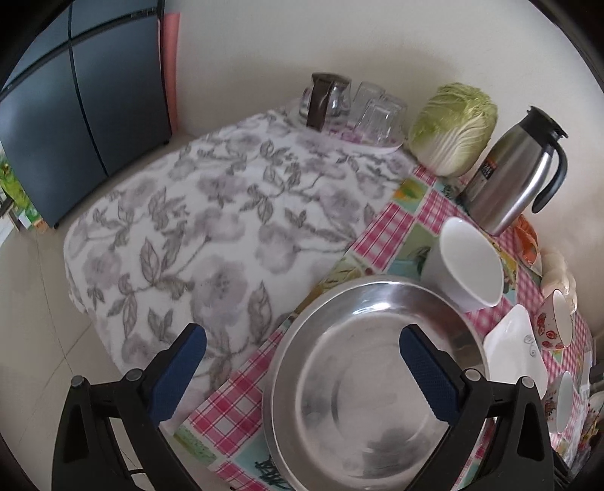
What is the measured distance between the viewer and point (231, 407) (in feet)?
0.509

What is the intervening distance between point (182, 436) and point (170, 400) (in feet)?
0.415

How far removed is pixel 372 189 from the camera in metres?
0.336

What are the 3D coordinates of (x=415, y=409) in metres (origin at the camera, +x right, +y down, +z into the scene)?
(0.114, 0.150, 0.176)

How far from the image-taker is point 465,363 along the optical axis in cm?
19.1

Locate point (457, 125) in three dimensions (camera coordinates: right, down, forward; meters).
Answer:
(0.268, -0.230, 0.281)

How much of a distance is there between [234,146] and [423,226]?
0.331 meters

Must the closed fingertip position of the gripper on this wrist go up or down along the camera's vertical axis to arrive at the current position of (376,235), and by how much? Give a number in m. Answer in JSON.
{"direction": "up", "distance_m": 0.066}

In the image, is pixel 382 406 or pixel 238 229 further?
pixel 238 229

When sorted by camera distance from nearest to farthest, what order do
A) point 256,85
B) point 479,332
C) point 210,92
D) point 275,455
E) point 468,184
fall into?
point 275,455 < point 479,332 < point 468,184 < point 256,85 < point 210,92

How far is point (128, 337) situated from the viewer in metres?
0.174

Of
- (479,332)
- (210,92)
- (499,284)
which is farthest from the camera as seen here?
(210,92)

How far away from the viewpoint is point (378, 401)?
17.9 cm

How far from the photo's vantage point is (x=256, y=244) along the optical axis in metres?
0.253

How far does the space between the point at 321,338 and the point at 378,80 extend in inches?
24.05

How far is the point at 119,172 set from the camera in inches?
35.44

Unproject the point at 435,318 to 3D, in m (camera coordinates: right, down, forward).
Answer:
(0.145, 0.064, 0.215)

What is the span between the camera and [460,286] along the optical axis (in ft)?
0.619

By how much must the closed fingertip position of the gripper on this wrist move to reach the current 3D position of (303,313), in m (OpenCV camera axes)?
(0.002, 0.009, 0.054)

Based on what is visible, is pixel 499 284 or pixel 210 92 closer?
pixel 499 284

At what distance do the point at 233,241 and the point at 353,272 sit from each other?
0.455 feet

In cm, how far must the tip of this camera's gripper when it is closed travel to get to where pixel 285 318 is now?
8.8

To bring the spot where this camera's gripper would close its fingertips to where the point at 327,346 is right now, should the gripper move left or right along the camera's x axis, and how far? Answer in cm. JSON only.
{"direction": "right", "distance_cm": 2.5}

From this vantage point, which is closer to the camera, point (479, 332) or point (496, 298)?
point (496, 298)

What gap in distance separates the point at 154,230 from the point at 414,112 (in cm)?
60.8

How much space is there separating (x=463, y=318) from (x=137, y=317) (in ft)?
1.121

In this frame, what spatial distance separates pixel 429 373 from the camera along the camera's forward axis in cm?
7.5
